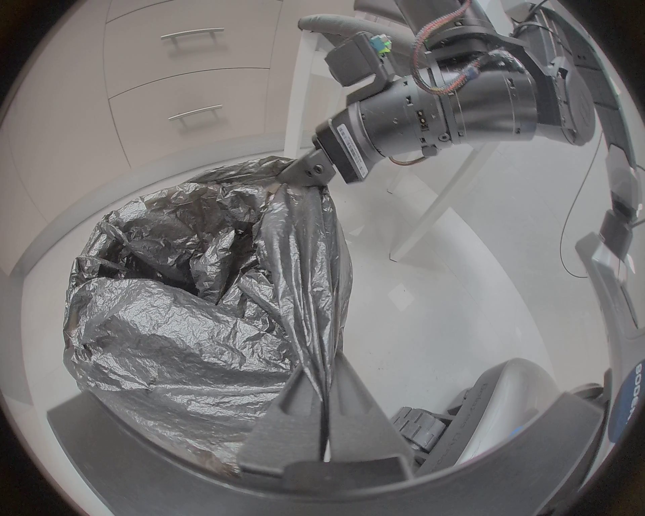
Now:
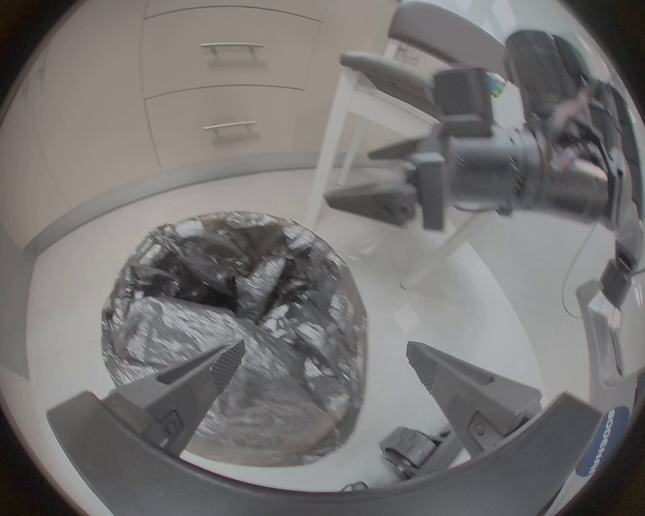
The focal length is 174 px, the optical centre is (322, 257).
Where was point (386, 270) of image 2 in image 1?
[373, 243]
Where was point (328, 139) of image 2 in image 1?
[292, 105]
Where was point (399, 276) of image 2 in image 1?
[387, 249]
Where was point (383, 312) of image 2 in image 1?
[374, 287]
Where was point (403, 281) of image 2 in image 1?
[392, 253]
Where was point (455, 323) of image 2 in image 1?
[451, 293]
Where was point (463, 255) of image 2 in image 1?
[449, 223]
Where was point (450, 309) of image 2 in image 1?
[444, 279]
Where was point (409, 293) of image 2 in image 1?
[399, 266]
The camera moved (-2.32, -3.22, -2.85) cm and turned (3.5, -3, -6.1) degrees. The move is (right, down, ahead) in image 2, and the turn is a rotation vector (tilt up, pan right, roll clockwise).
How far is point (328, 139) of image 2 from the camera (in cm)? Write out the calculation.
In image 1: (292, 105)
Lens distortion: too large to triangulate
Estimated depth ~ 28.5 cm
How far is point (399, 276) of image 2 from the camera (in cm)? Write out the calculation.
In image 1: (387, 249)
Lens distortion: small
Without the rotation = (387, 249) rotated by (-3.5, 3, 6.1) degrees = (398, 267)
Shift in y = 267 - 276 = -9 px, too small to triangulate
Estimated depth ~ 52.9 cm
